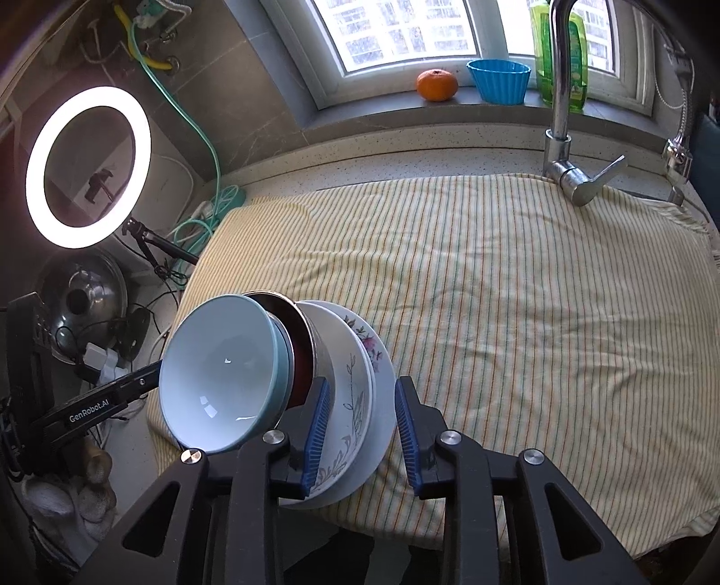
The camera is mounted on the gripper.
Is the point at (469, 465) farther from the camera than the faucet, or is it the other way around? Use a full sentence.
From the camera's viewpoint, the farther of the point at (469, 465) and the faucet is the faucet.

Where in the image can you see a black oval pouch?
I can't spot any black oval pouch.

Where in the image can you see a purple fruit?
There isn't a purple fruit in this view.

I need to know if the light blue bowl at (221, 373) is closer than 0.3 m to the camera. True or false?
true

